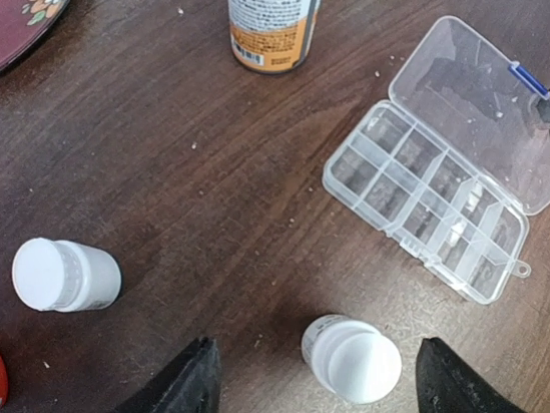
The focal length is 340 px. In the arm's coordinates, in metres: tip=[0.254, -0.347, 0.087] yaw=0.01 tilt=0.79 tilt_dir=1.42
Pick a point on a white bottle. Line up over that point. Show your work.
White bottle: pixel (352, 361)
Where the gripper would land: (299, 336)
Offset right in the image ≈ 0.015 m
Offset up in the image ≈ -0.005 m
Image right, in the arm's axes = (cos(yaw), sin(yaw)) = (cos(0.01), sin(0.01)) = (1.000, 0.010)
Image up, in the arm's axes = (-sin(yaw), cos(yaw)) = (-0.010, 1.000)
Move = offset right · image right + offset up · image up = 0.015 · (1.000, 0.010) + (-0.005) · (-0.010, 1.000) = (0.015, -0.005) m
New position = tip + move = (0.254, -0.347) + (0.015, -0.005) = (0.269, -0.352) m
Distance to move = √(0.015² + (-0.005)²) = 0.016 m
Lined up before moving (within 0.02 m)? 0.016 < 0.02, so yes
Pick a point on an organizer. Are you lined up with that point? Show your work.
Organizer: pixel (427, 202)
Where the gripper would land: (299, 336)
Offset right in the image ≈ 0.074 m
Offset up in the image ≈ 0.071 m
Image right, in the arm's axes = (cos(yaw), sin(yaw)) = (cos(0.01), sin(0.01)) = (1.000, 0.010)
Image up, in the arm's axes = (-sin(yaw), cos(yaw)) = (-0.010, 1.000)
Move = offset right · image right + offset up · image up = 0.074 · (1.000, 0.010) + 0.071 · (-0.010, 1.000) = (0.073, 0.072) m
New position = tip + move = (0.254, -0.347) + (0.073, 0.072) = (0.327, -0.275) m
Distance to move = √(0.073² + 0.072²) = 0.103 m
Lined up (within 0.02 m)? 0.103 ≥ 0.02, so no
